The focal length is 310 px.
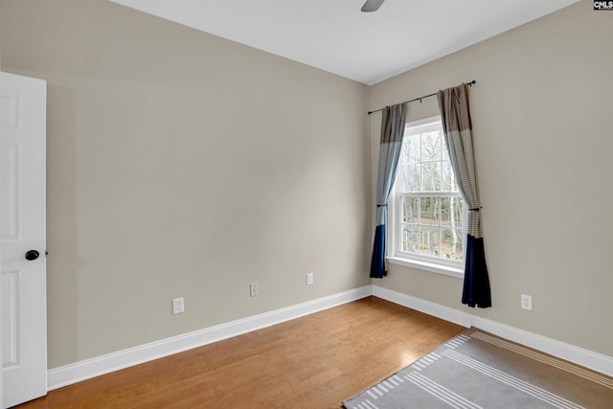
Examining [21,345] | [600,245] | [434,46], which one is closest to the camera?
[21,345]

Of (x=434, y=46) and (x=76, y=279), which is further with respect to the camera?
(x=434, y=46)

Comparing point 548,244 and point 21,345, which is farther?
point 548,244

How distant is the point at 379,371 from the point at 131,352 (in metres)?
1.89

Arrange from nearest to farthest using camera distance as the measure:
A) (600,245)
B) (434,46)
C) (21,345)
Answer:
(21,345) → (600,245) → (434,46)

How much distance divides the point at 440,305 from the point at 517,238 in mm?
1042

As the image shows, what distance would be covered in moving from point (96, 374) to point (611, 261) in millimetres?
3797

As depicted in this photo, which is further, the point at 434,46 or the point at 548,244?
the point at 434,46

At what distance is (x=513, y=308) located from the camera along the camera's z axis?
2.69m

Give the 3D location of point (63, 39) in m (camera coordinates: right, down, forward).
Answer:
(-1.69, -1.15, 2.13)

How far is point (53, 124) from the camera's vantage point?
82.6 inches

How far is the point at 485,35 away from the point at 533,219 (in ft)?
5.58

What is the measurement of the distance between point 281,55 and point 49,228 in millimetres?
2500

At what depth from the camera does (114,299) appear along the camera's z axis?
231 centimetres

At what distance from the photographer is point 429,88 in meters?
3.29

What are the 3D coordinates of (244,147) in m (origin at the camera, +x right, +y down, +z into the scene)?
(-0.59, -0.54, 2.93)

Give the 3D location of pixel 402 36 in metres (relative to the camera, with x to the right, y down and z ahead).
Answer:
(0.89, -1.55, 2.82)

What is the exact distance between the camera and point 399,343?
2.69m

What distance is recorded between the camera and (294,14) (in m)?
2.49

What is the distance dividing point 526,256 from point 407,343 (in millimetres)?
1260

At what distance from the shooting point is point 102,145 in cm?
226

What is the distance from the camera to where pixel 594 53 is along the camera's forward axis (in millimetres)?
2234

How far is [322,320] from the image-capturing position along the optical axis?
320 cm
